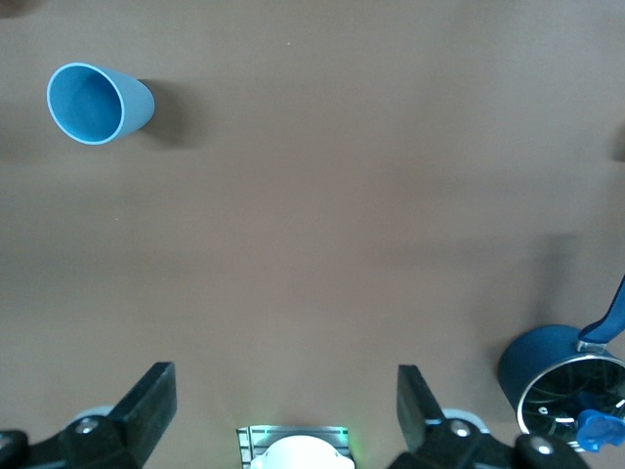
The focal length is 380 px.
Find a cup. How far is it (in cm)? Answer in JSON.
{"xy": [99, 105], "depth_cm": 44.8}
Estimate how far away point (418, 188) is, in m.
0.51
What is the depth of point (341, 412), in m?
0.65
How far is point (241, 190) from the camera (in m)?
0.52
